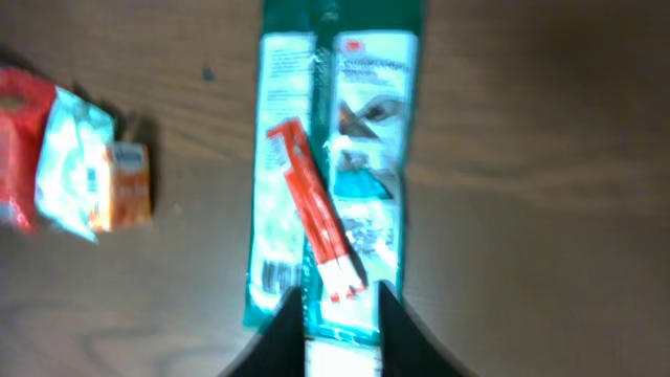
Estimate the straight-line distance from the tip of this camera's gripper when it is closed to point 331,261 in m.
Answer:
0.185

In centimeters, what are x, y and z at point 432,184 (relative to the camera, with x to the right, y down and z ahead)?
(8.1, -0.2, 27.2)

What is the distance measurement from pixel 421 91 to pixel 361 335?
0.208m

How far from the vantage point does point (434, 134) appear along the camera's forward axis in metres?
0.269

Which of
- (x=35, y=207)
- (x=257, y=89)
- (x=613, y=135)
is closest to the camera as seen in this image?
(x=613, y=135)

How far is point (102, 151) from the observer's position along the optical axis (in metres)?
0.282

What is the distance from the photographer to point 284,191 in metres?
0.292

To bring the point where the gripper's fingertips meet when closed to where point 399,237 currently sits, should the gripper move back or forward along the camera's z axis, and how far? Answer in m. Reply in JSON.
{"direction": "forward", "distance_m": 0.178}

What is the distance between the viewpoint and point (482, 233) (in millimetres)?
265

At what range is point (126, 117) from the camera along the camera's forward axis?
33.6cm

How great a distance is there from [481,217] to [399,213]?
63 mm

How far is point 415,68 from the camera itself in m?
0.269

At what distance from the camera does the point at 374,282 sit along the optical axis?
0.279 m

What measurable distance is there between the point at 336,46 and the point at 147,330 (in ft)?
1.091

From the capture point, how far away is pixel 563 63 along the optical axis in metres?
0.246

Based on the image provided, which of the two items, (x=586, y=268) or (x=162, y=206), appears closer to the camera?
(x=586, y=268)

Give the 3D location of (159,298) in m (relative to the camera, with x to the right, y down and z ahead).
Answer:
(-0.173, 0.113, 0.339)

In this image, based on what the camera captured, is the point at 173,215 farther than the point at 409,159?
Yes

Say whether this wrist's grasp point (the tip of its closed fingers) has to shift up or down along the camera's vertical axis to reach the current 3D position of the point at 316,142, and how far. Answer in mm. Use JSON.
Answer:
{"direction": "up", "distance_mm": 71}

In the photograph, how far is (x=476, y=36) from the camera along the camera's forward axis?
10.16 inches

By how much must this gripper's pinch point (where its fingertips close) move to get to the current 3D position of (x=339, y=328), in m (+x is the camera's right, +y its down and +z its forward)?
(0.007, 0.086, 0.196)

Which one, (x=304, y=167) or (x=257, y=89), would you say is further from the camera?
(x=257, y=89)

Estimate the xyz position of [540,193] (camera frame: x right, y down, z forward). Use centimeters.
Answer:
(15.8, 0.5, 25.4)

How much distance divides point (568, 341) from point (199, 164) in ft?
1.120

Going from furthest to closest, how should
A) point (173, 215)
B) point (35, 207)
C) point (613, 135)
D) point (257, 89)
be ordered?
point (35, 207) → point (173, 215) → point (257, 89) → point (613, 135)

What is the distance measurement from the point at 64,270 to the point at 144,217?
13.6cm

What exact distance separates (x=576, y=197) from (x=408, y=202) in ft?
0.399
